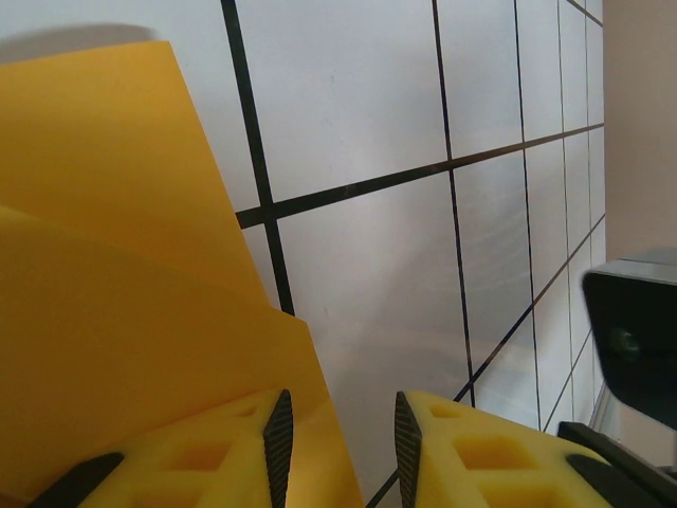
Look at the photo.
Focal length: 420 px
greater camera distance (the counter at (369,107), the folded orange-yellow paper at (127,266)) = counter
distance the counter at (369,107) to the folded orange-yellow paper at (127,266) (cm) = 9
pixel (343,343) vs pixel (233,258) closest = pixel (233,258)
